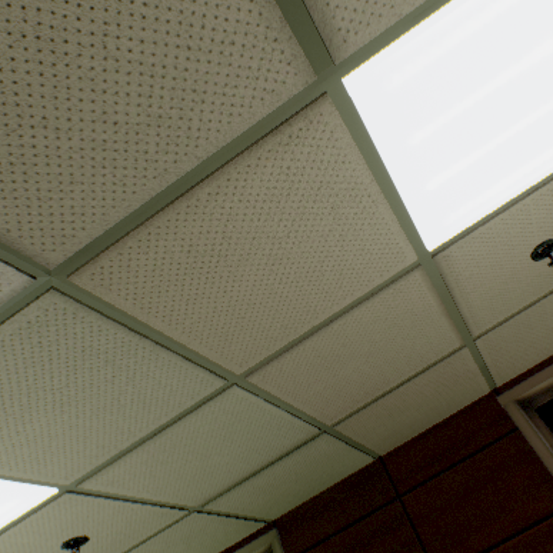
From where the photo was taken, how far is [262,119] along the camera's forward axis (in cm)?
123

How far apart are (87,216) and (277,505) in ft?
9.87

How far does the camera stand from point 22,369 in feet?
5.38

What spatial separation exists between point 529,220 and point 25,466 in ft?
7.99

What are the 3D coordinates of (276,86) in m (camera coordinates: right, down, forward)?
(0.00, -0.50, 1.16)

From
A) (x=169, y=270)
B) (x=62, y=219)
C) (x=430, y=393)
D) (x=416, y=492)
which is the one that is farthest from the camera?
(x=416, y=492)

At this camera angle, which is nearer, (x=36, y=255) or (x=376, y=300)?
(x=36, y=255)

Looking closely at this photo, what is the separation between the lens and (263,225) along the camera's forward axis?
150 centimetres

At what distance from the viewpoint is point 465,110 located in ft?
4.64

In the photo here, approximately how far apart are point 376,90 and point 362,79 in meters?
0.07

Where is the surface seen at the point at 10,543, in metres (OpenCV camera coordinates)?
(-1.36, 1.35, 2.57)

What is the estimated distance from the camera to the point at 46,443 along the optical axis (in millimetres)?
2014

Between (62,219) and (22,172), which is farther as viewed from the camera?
(62,219)

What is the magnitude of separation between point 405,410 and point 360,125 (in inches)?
90.4

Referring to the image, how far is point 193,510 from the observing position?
10.3ft

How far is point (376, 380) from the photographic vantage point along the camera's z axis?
264cm

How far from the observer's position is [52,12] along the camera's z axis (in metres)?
0.90

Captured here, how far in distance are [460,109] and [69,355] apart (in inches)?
61.6

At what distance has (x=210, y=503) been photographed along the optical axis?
3113mm

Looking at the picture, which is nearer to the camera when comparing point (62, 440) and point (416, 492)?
point (62, 440)

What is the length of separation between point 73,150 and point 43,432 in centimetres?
131

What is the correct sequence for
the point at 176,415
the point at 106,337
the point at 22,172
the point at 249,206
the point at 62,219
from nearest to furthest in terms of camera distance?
1. the point at 22,172
2. the point at 62,219
3. the point at 249,206
4. the point at 106,337
5. the point at 176,415

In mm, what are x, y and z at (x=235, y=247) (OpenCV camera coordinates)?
(-137, -103, 1539)
